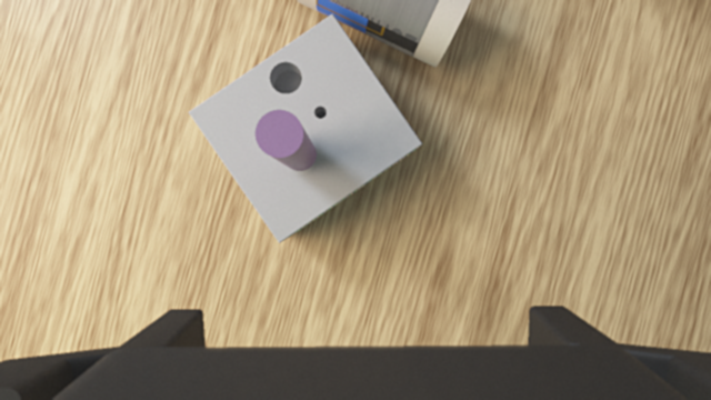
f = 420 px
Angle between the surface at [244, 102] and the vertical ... 90 deg
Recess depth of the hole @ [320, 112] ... 13 mm
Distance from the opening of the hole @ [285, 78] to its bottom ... 16 mm
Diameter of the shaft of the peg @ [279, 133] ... 19 mm
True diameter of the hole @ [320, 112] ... 7 mm
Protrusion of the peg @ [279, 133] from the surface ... 69 mm
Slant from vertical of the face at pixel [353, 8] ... 28 deg
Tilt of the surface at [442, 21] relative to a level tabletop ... 31 deg
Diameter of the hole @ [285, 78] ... 18 mm
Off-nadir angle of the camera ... 1 deg
